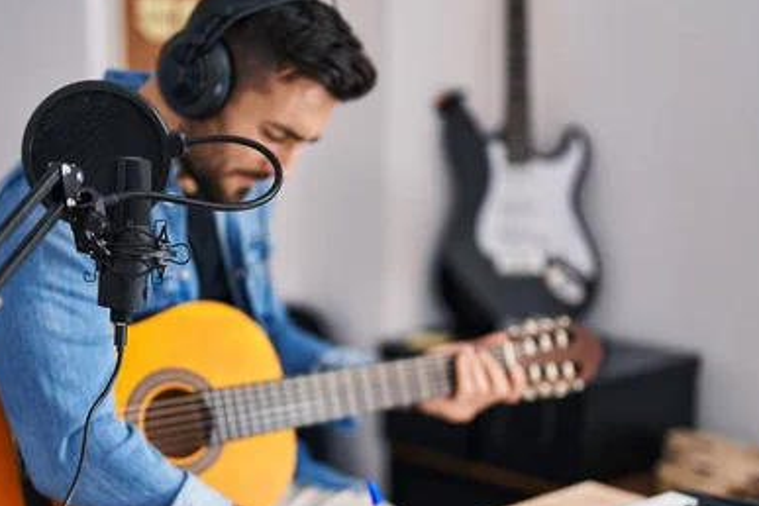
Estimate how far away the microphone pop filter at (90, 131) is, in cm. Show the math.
Edges: (21, 147), (179, 148)
Real size parallel to the image plane ≈ 13.3 cm
Apparent size = sqrt((179 - 21)^2 + (148 - 147)^2) = 158 px
Focal length ≈ 1320 px
Distance = focal length * real size / apparent size = 1320 * 13.3 / 158 = 111.1 cm
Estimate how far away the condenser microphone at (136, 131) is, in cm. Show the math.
Edges: (22, 134), (283, 170)
Real size parallel to the image plane ≈ 22.0 cm
Apparent size = sqrt((283 - 22)^2 + (170 - 134)^2) = 263 px
Distance = focal length * real size / apparent size = 1320 * 22.0 / 263 = 110.4 cm
